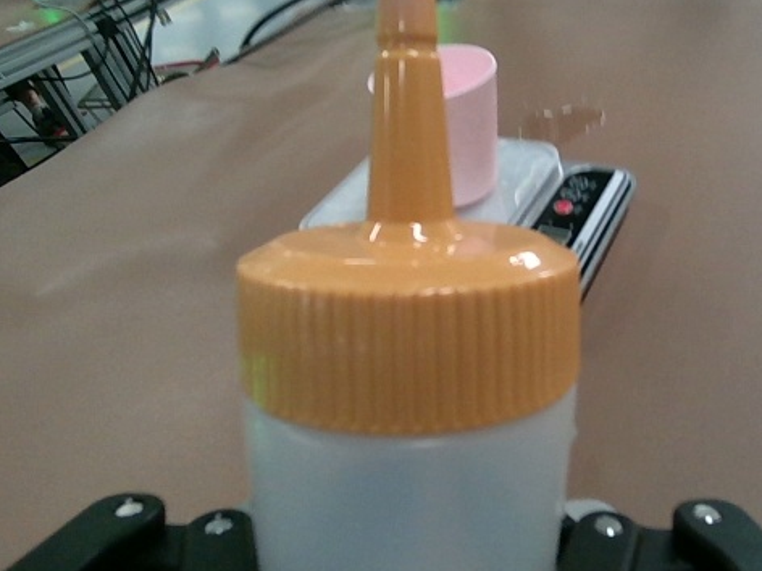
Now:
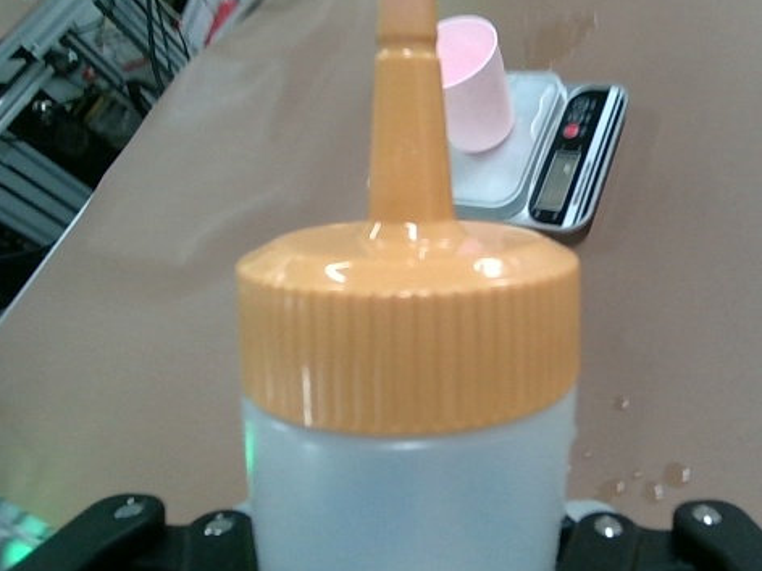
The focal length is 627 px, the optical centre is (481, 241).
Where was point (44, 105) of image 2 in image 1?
out of view
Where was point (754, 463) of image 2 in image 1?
out of view
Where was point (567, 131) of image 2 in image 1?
[559, 206]
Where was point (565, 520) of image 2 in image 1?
on the gripper
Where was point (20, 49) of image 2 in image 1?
out of view
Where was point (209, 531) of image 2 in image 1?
on the gripper
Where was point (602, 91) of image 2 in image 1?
[606, 172]
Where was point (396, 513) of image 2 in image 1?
moved
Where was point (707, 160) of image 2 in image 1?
[729, 264]
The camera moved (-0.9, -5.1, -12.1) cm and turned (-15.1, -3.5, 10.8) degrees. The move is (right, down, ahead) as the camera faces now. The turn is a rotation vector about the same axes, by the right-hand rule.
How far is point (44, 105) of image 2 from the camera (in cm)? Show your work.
Match in image 1: out of view, so can't triangulate
Depth: about 130.0 cm
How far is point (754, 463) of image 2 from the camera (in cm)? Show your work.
Match in image 1: out of view, so can't triangulate
Depth: about 35.4 cm
